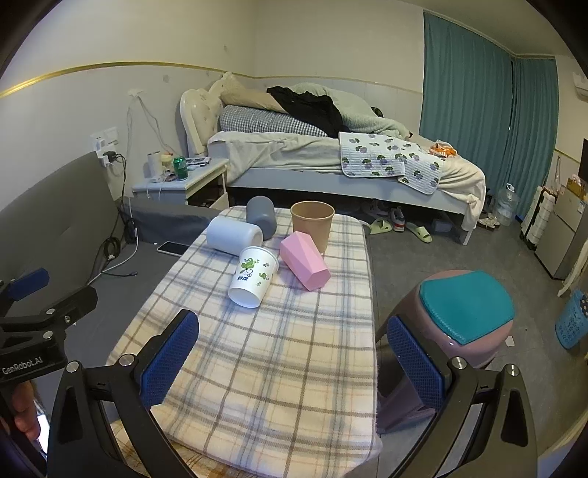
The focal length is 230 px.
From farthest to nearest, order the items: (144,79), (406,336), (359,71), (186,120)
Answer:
(359,71), (186,120), (144,79), (406,336)

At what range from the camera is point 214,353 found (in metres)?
0.279

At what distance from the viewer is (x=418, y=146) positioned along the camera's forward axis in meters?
1.263

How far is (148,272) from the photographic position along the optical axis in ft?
2.235

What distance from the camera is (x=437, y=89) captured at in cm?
187.1

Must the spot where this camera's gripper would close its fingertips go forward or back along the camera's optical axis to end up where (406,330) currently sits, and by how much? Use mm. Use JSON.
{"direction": "back", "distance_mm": 42}

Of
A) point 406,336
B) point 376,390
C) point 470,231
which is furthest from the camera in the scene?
point 470,231

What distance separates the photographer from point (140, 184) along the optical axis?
3.232 feet

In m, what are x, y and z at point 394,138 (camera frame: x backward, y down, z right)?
(-1.278, -0.719, 0.665)

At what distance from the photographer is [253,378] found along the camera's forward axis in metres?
0.254

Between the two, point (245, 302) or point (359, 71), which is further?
point (359, 71)

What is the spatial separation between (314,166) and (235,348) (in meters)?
1.228

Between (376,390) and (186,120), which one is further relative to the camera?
(186,120)

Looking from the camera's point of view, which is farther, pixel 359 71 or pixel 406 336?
pixel 359 71

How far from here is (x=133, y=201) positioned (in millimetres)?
806

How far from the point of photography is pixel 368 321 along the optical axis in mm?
330

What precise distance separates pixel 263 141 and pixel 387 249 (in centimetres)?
103.8

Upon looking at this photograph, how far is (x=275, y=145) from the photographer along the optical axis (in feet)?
4.281

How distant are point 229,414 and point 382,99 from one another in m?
2.963

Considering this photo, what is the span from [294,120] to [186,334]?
5.111 feet

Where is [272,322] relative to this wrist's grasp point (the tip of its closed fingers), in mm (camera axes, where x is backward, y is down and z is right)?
(-202, 79, -34)

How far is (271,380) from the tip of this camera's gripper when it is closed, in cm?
18.4

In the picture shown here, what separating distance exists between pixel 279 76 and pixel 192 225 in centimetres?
244.8

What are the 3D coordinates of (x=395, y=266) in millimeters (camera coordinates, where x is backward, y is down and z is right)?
(-1220, 110, 589)

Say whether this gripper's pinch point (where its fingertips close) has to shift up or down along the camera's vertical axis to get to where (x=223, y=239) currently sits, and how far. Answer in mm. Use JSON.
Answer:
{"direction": "up", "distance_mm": 52}

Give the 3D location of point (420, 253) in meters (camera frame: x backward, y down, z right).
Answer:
(-1.314, 0.040, 0.828)

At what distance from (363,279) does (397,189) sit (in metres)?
1.099
